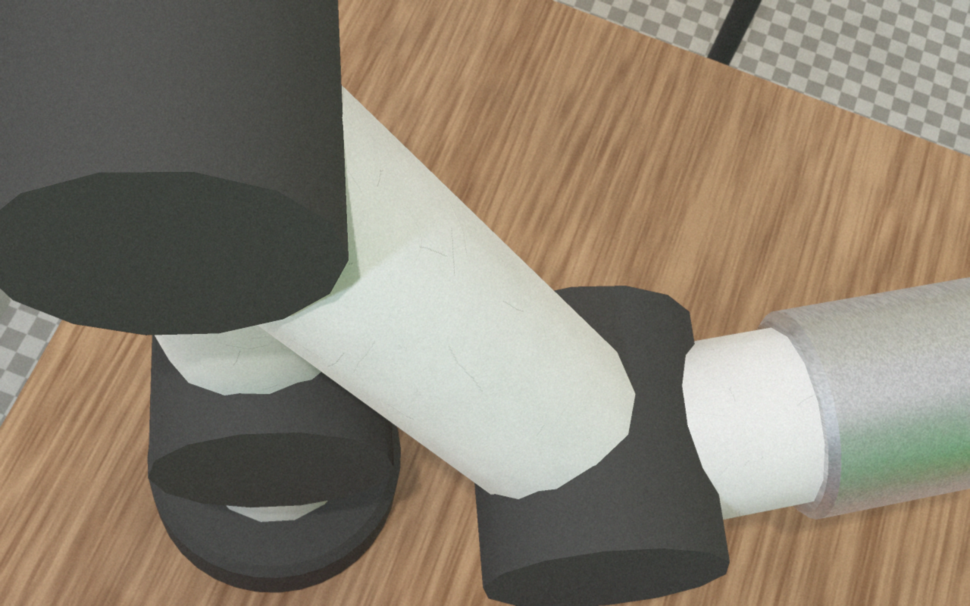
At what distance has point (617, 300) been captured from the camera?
418mm

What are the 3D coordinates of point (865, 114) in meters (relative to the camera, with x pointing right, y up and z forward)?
(0.515, 0.255, 1.750)

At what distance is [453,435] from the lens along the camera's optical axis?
37.0cm

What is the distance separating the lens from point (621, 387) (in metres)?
0.40

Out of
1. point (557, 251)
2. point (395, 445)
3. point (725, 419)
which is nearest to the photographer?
point (725, 419)

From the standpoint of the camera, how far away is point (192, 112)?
0.26m

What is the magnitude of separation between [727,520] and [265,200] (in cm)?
38.0

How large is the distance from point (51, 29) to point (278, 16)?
4.7 cm

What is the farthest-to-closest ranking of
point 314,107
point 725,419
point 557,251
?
point 557,251 → point 725,419 → point 314,107

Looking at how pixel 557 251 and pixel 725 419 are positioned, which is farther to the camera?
pixel 557 251

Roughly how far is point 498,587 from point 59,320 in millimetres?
1170

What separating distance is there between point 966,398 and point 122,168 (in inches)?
11.30

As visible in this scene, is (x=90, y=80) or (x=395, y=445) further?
(x=395, y=445)

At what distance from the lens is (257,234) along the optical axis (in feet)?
0.92

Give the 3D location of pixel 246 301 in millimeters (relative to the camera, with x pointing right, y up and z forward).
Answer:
(-57, 0, 309)

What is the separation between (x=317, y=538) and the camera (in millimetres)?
528

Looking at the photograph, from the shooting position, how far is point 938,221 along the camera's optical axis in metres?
0.68

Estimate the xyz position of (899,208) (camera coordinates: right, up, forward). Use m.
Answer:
(0.217, 0.049, 0.677)

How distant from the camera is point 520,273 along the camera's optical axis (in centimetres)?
36.6

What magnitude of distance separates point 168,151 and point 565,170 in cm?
42.0

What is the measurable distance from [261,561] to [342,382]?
0.623 ft

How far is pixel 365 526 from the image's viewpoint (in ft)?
1.75
